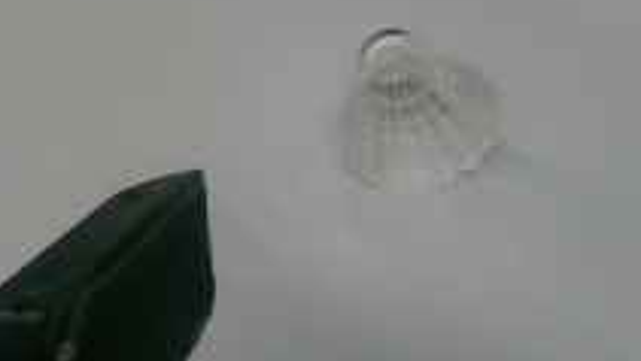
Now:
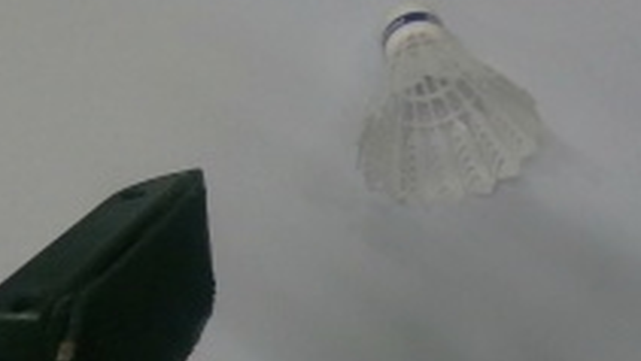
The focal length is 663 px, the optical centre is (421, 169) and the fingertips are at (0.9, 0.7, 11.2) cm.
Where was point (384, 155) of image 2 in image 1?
[358, 148]
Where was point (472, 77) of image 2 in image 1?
[439, 85]
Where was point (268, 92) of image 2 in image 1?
[255, 93]
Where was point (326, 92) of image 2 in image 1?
[308, 96]
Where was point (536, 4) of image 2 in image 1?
[494, 36]
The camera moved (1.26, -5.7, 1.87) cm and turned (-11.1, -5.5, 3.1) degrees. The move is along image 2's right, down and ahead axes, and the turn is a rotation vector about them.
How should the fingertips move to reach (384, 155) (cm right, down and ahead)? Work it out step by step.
Match in image 1: (358, 148)
Lens distortion: small
With the camera's turn undone = (358, 148) rotated by (11.1, 5.5, -3.1) degrees = (417, 19)
Parallax in y = 19 - 155 = -136 px
Pixels from centre = 19 - 169 = -150 px
Depth = (focal length * move down - pixels from centre * move ahead) / parallax = (663 * (-5.7) - (-150) * 1.87) / (-136) = (-3779.1 - (-280.5)) / (-136) = -3498.6 / (-136) = 25.7 cm
Right of the camera = (x - centre x) * depth / focal length = (384 - 421) * 25.7 / 663 = -1.4 cm
Down from the camera = (y - centre y) * depth / focal length = (155 - 169) * 25.7 / 663 = -0.5 cm
From the fingertips = (right, down, depth) - fingertips = (-1.4, -0.5, 25.7) - (0.9, 0.7, 11.2) = (-2.3, -1.2, 14.5) cm
Between the fingers? no
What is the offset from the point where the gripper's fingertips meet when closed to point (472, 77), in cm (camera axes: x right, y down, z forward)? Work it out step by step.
Match in image 1: (439, 85)
Lens distortion: small
With the camera's turn undone = (439, 85) rotated by (11.1, 5.5, -3.1) degrees = (497, -54)
Parallax in y = -54 - 77 = -131 px
Pixels from centre = -54 - 169 = -223 px
Depth = (focal length * move down - pixels from centre * move ahead) / parallax = (663 * (-5.7) - (-223) * 1.87) / (-131) = (-3779.1 - (-417.01)) / (-131) = -3362.09 / (-131) = 25.7 cm
Right of the camera = (x - centre x) * depth / focal length = (472 - 421) * 25.7 / 663 = 2.0 cm
Down from the camera = (y - centre y) * depth / focal length = (77 - 169) * 25.7 / 663 = -3.6 cm
From the fingertips = (right, down, depth) - fingertips = (2.0, -3.6, 25.7) - (0.9, 0.7, 11.2) = (1.1, -4.3, 14.5) cm
Between the fingers? no
